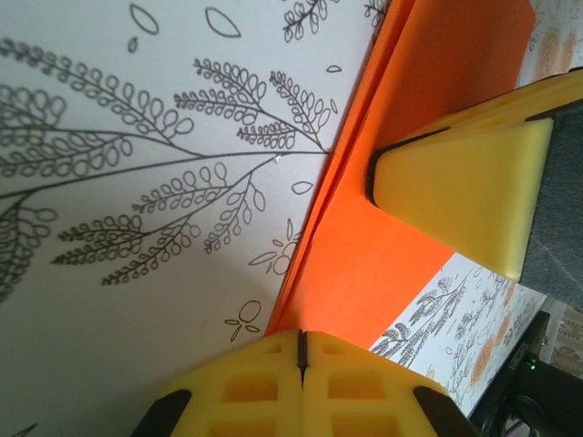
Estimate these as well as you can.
How far are pixel x=511, y=233 and pixel x=477, y=420 from each other? (in meters) Reply in plain English.
Answer:
0.294 m or so.
Distance of pixel x=511, y=233 from camera < 0.04 m? (yes/no)
Answer:
no
Estimate, in the real 3D scene, the distance from pixel x=302, y=126 to pixel x=332, y=252. (in meters) Reply in plain English.
Answer:
About 0.035 m apart.
Compute the norm of the vector from pixel x=557, y=234 to pixel x=156, y=390. (in meters) Reply in plain English.
Answer:
roughly 0.087 m
